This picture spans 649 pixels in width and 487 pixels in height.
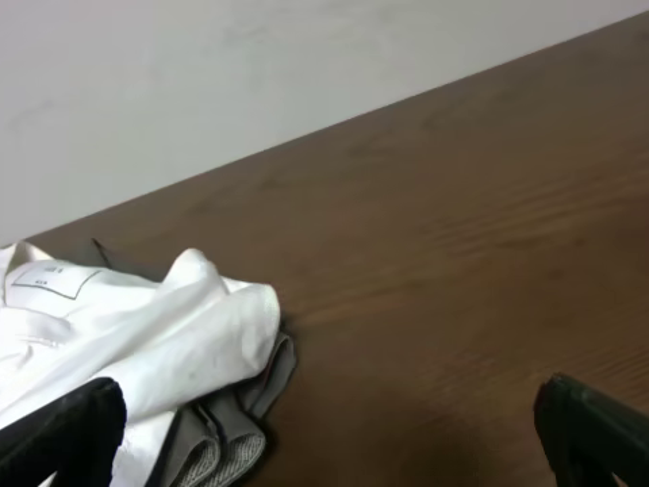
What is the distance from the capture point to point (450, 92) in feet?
1.938

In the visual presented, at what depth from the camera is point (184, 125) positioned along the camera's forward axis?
0.568 m

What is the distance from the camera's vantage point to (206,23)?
1.688 ft

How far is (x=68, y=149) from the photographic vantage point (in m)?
0.547

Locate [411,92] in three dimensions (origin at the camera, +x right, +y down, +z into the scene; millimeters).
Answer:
(125, -215, 624)

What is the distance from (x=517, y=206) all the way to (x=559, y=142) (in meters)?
0.114

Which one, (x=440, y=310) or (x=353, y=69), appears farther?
(x=353, y=69)

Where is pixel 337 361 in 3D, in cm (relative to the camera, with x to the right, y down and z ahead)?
(0.8, 7.7, 28.6)

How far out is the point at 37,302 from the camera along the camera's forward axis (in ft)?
0.858

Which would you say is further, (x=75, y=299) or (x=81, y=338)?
(x=75, y=299)

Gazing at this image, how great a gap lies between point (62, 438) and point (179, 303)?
0.176m

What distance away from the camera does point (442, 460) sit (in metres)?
0.219

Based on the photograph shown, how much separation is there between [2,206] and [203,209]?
276 mm

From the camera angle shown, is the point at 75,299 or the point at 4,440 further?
the point at 75,299

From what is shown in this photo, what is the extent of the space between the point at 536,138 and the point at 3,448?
0.479 metres

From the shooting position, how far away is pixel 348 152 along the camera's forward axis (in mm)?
529

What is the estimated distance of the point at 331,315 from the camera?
1.051 ft

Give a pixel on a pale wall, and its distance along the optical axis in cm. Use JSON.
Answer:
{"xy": [166, 81], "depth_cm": 53.6}
